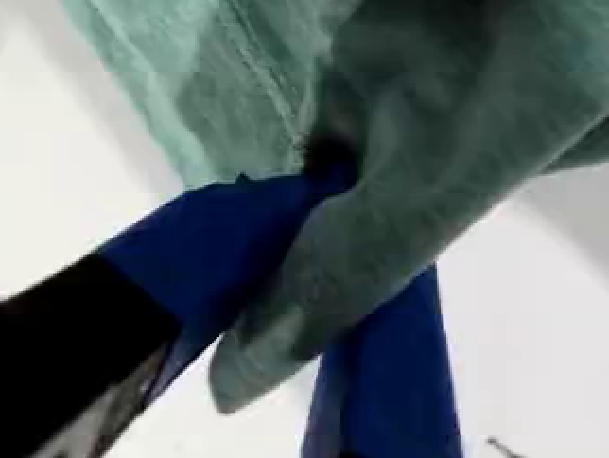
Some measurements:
What's the straight distance from the spot at pixel x=591, y=368 over to the spot at pixel x=14, y=165 (centimetres)?
14.6 cm
distance camera the spot at pixel x=195, y=426
[centimetres]
25.4 cm
Compare the depth of the spot at pixel x=547, y=383 and the spot at pixel x=589, y=231. Which is farther?
the spot at pixel x=547, y=383
When you look at this picture and think about how far things are from the camera, which would you say is nearer, the spot at pixel x=591, y=368 or the spot at pixel x=14, y=165?
the spot at pixel x=591, y=368
For this image, is the spot at pixel x=541, y=214 less than 30 cm away from the camera? Yes or no?
yes
If I'm looking through this camera, how far away is the spot at pixel x=581, y=248 (centimetres)?
14.8 cm
